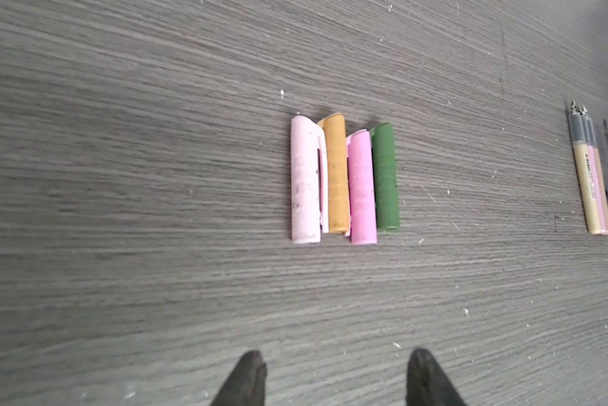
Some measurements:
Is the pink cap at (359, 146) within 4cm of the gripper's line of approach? yes
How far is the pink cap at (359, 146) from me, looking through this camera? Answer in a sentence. The distance from the camera to the pink cap at (359, 146) is 20cm.
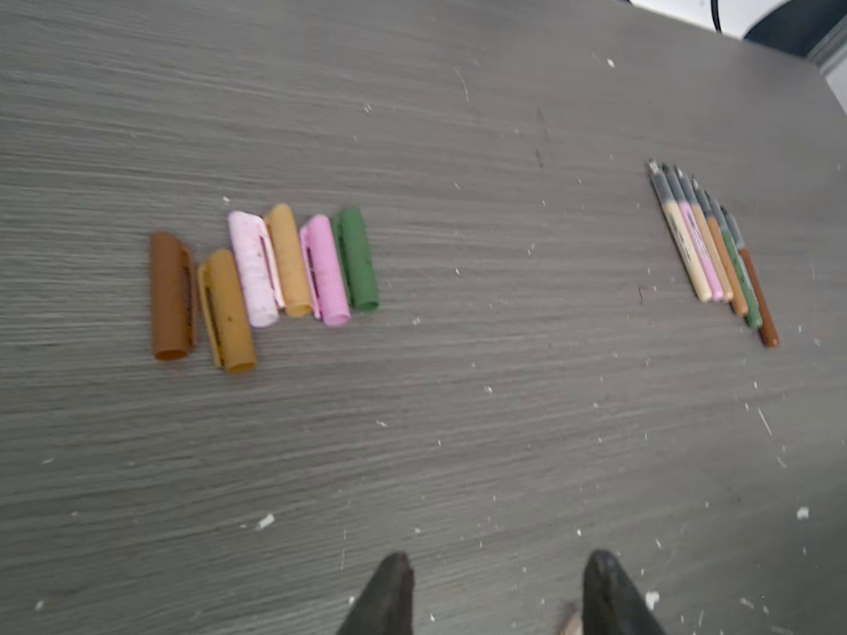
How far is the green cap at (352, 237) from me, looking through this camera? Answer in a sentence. The distance from the camera to the green cap at (352, 237) is 27cm.
